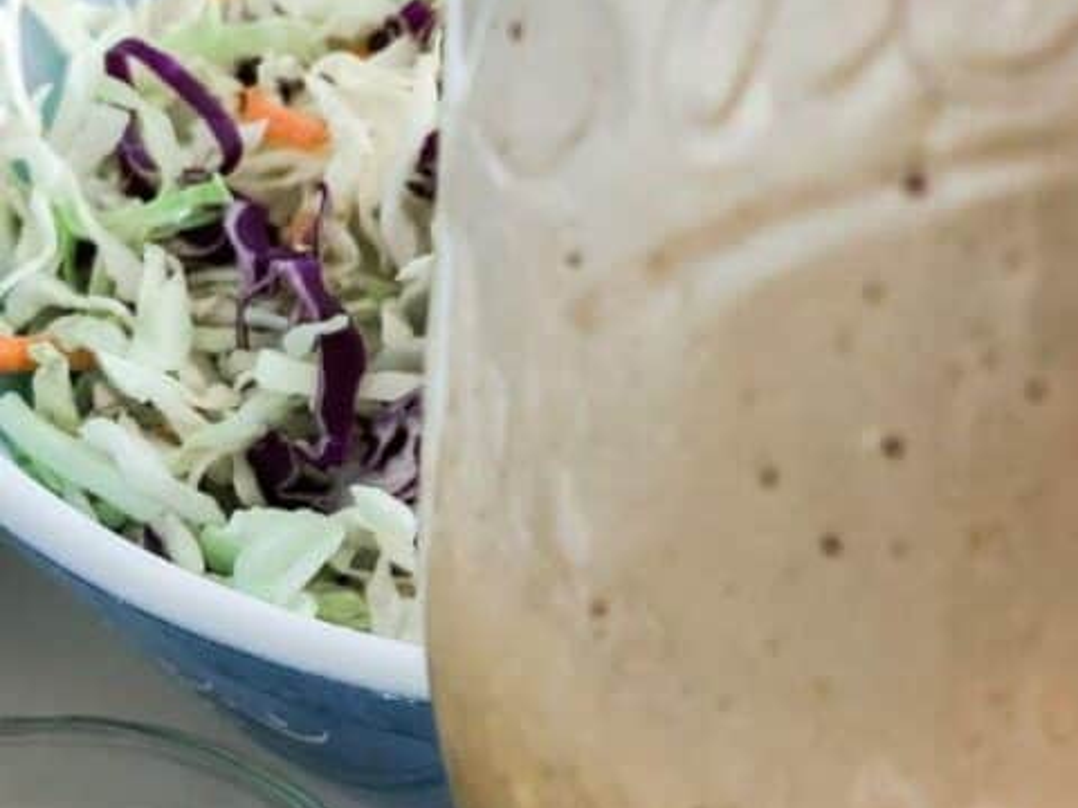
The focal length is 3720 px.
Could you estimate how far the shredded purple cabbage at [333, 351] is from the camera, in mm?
497 mm

